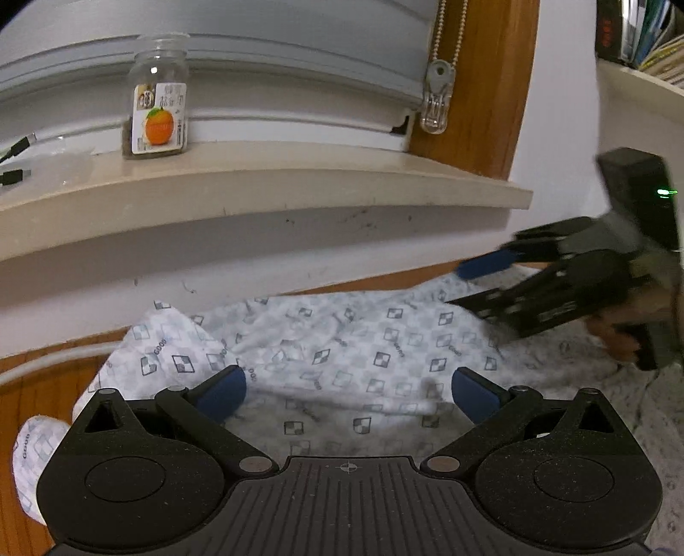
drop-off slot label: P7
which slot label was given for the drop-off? The drop-off slot label is P7.
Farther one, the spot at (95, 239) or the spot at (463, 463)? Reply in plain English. The spot at (95, 239), by depth.
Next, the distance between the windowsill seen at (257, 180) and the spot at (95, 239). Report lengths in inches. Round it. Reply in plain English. I'd say 4 inches.
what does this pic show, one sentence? Two black grippers are positioned around a crumpled white patterned cloth on a wooden surface below a windowsill.
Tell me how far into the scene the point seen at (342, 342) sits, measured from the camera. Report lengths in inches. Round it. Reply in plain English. About 8 inches from the camera.
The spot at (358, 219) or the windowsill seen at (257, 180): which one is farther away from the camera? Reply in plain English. The spot at (358, 219) is more distant.
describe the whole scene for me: A white fabric with a small grey diamond print is spread over a wooden surface beneath a windowsill, with a glass jar with an orange fruit on its label sitting on the sill. The camera's own black gripper fingers with dark blue pads are at the bottom, and a second black gripper with a green light reaches in from the right, with a hand beside it. Blinds cover the window, and some books or folders sit on a shelf at top right.
